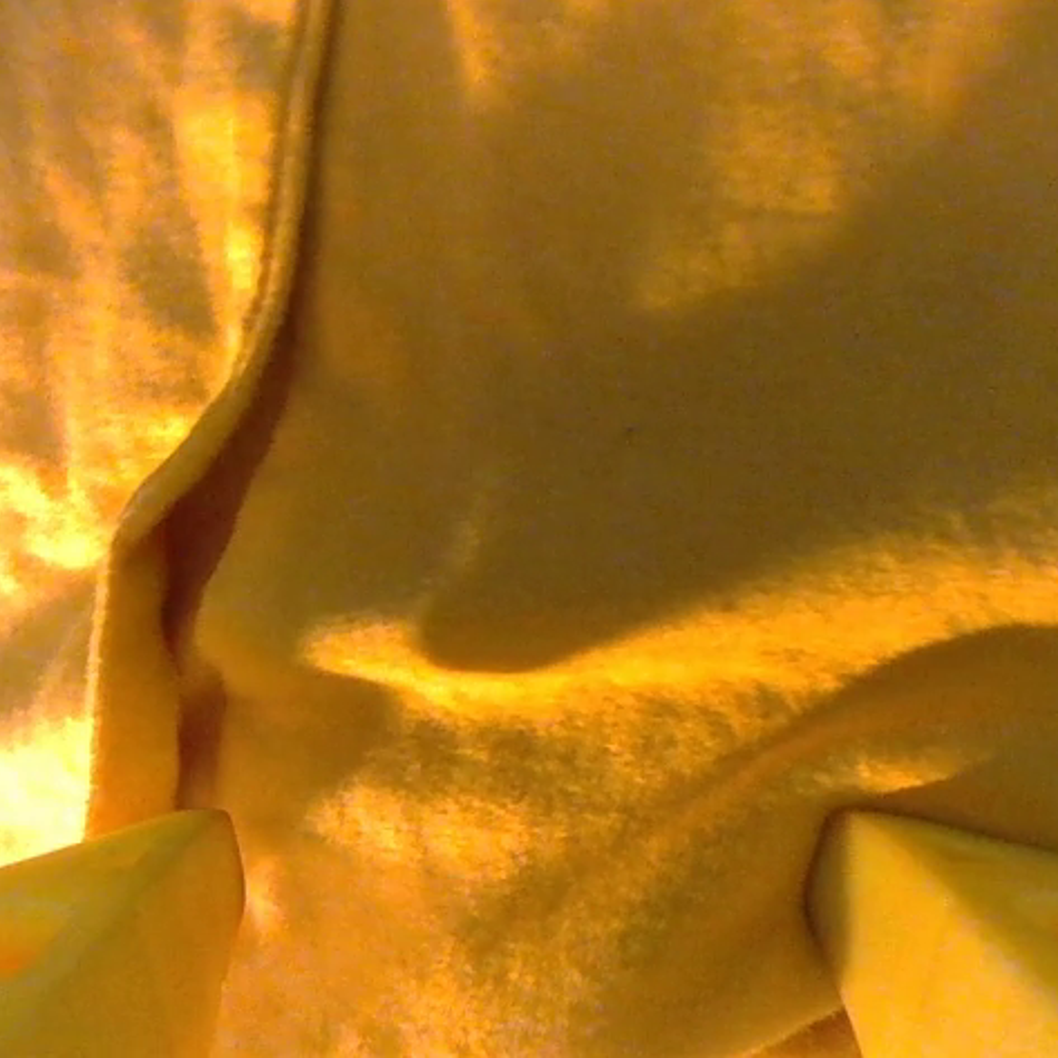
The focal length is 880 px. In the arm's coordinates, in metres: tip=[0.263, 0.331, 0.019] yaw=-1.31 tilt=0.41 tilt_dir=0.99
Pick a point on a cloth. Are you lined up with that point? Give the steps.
Cloth: pixel (669, 408)
Spot straight below the gripper: (543, 840)
Gap right in the picture ~ 0.014 m
Gap up in the picture ~ 0.047 m
Picture right, in the arm's axes = (cos(yaw), sin(yaw)) = (cos(-1.31), sin(-1.31)) = (0.258, -0.966)
Picture up, in the arm's axes = (-sin(yaw), cos(yaw)) = (0.966, 0.258)
Move = gap right * picture right + gap up * picture up = 0.014 * (0.258, -0.966) + 0.047 * (0.966, 0.258) = (0.049, -0.001) m
Target = tip + move = (0.263, 0.331) + (0.049, -0.001) = (0.312, 0.330) m
Length of the move = sqrt(0.049**2 + (-0.001)**2) = 0.049 m
Lined up (within 0.02 m)? 0.049 >= 0.02, so no
